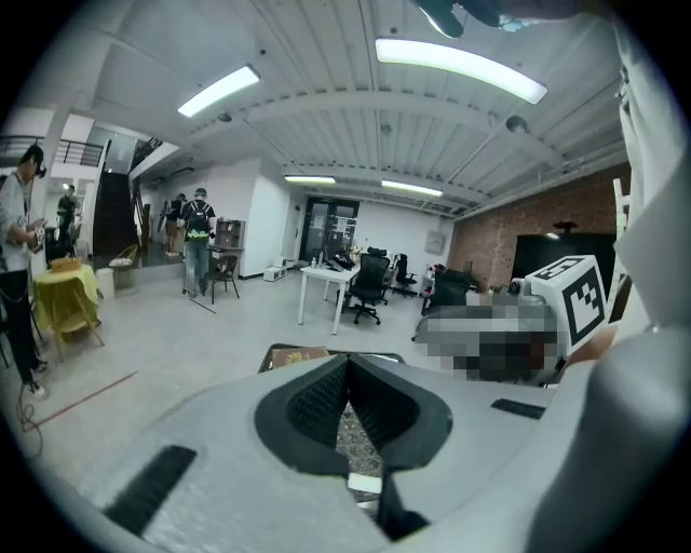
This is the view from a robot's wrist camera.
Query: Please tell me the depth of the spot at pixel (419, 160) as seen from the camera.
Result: 245.8 cm
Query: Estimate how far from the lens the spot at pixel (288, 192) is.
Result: 436.9 cm
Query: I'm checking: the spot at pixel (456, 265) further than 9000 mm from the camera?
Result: no
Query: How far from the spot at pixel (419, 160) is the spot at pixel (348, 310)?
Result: 303.5 cm
